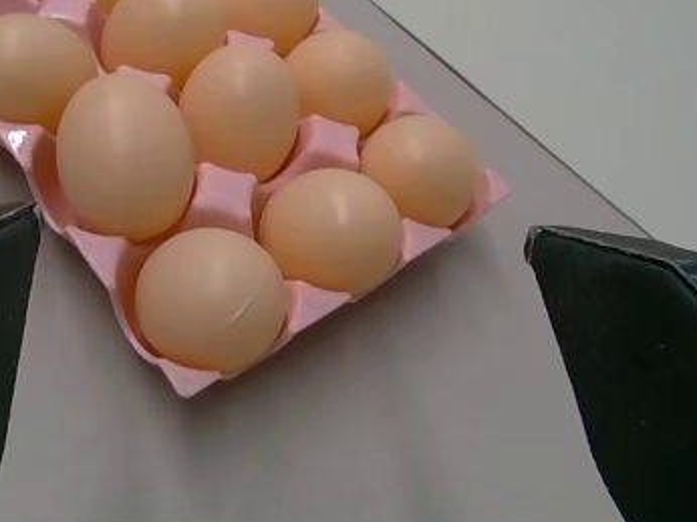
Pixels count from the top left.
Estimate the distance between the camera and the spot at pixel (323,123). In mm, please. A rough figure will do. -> around 262 millimeters
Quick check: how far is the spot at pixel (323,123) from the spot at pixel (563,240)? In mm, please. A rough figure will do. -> around 173 millimeters
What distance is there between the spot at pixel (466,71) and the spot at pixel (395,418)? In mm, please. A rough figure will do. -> around 184 millimeters
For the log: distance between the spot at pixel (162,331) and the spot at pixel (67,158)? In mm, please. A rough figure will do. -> around 57 millimeters
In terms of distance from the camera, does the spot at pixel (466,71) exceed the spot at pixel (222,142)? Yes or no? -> yes
